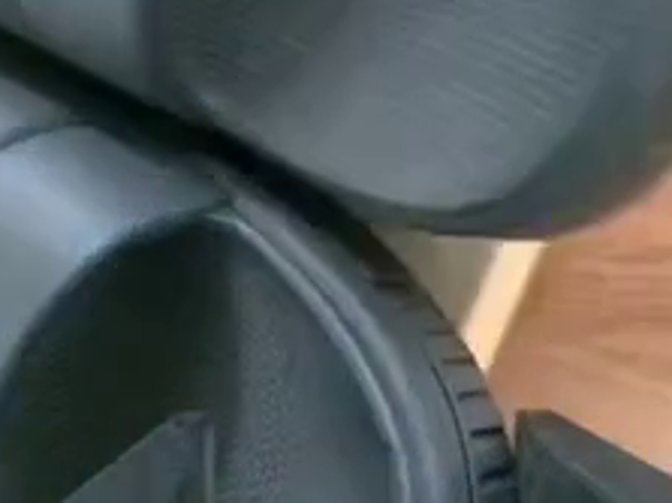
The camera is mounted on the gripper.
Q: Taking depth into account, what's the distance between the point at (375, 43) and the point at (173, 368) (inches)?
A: The Euclidean distance from the point at (375, 43) to the point at (173, 368) measures 2 in.
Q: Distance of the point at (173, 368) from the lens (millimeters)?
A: Looking through the camera, the point at (173, 368) is about 120 mm away.
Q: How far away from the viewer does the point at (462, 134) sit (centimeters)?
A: Seen from the camera, the point at (462, 134) lies at a depth of 10 cm.
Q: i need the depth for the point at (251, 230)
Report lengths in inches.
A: The distance between the lens and the point at (251, 230) is 4 in.
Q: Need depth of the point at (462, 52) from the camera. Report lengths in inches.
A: Measured from the camera, the point at (462, 52) is 4 in away.
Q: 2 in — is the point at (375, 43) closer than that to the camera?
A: no
